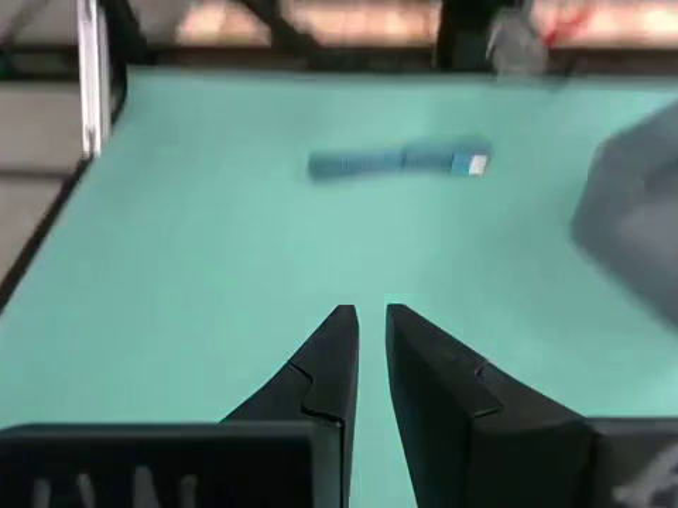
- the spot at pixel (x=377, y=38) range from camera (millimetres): 497
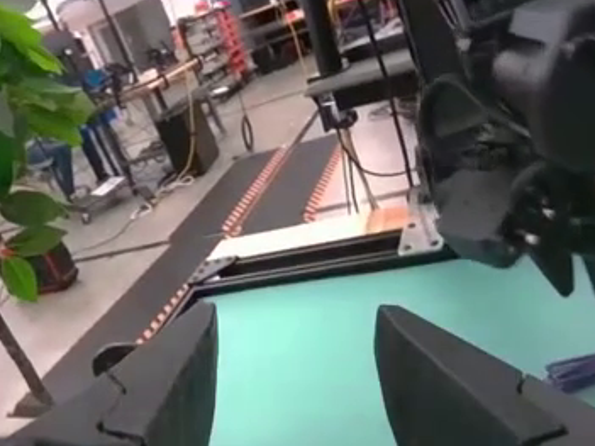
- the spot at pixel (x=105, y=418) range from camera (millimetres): 59
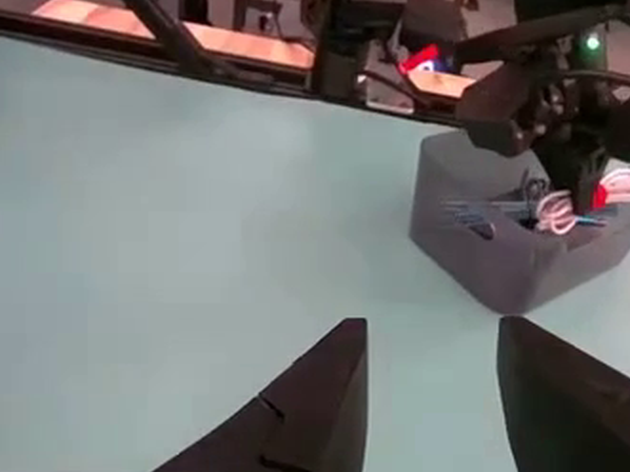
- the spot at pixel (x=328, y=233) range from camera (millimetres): 488
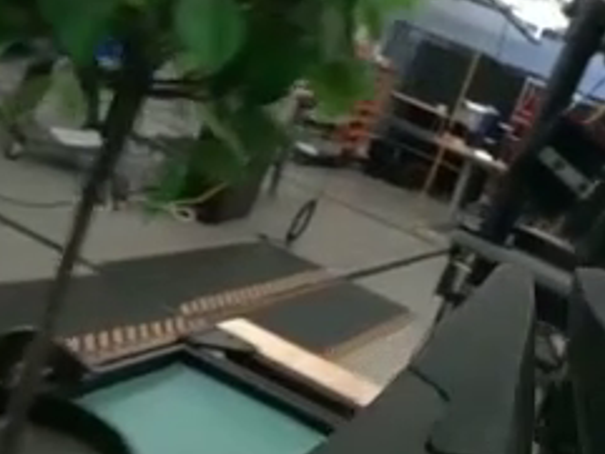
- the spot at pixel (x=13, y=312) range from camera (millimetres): 2895
